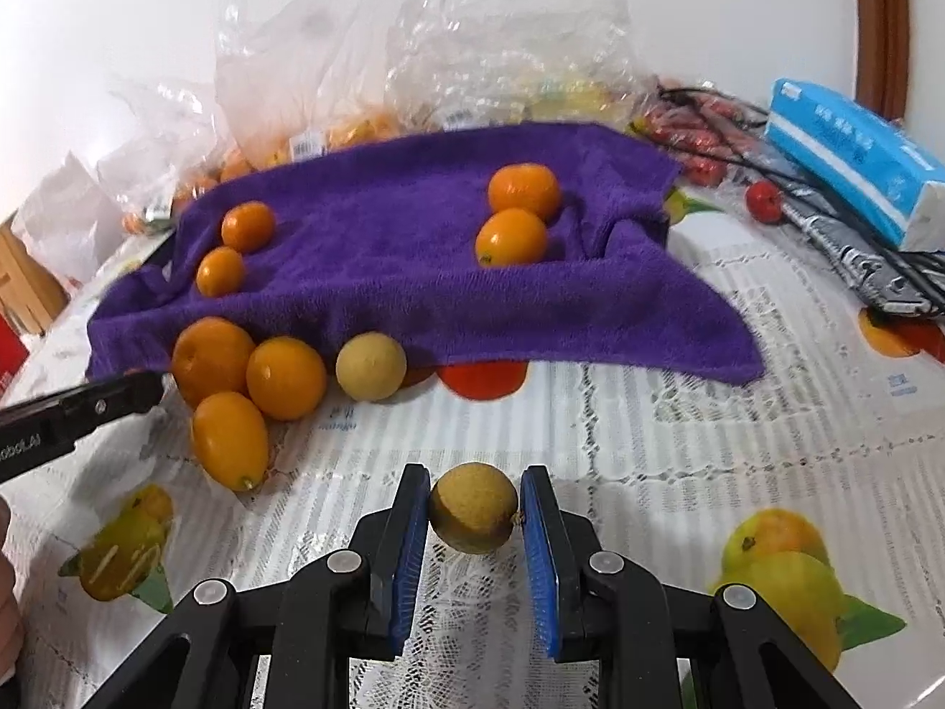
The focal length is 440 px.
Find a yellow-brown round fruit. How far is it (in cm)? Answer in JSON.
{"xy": [475, 517], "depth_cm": 10.5}
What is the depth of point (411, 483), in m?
0.10
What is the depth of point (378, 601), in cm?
6.8
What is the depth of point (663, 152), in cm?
25.9
